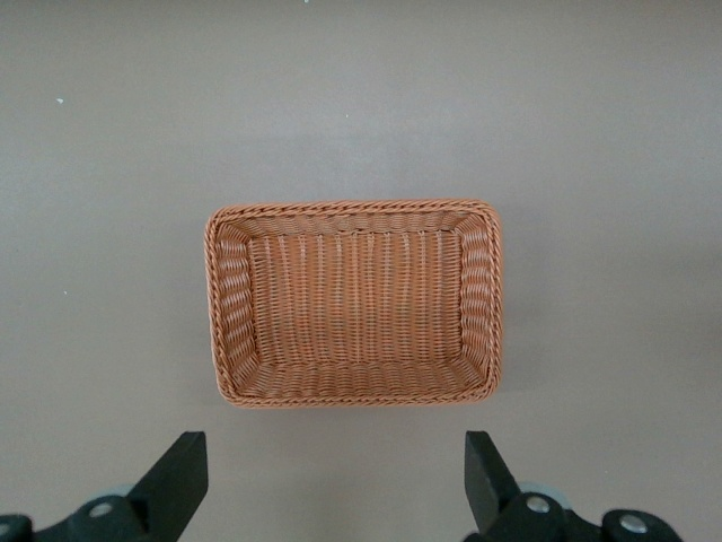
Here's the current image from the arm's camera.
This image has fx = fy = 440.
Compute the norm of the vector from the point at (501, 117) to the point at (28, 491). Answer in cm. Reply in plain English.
Roughly 81.9 cm in a straight line.
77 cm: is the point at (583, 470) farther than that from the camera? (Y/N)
N
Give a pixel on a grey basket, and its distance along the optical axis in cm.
I can't answer that: there isn't a grey basket in the photo.
